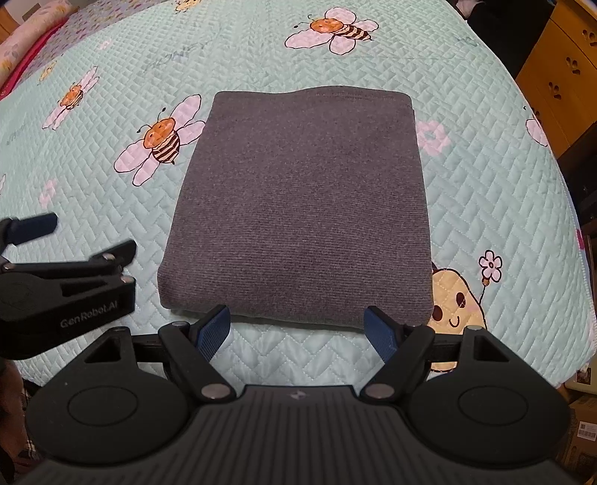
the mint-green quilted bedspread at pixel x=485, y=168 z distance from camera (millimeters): 249
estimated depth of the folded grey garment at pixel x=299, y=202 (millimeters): 224
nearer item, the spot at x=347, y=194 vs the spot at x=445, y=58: spot at x=347, y=194
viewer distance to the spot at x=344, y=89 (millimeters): 275
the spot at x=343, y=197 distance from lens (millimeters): 223
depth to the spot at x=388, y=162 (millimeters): 236
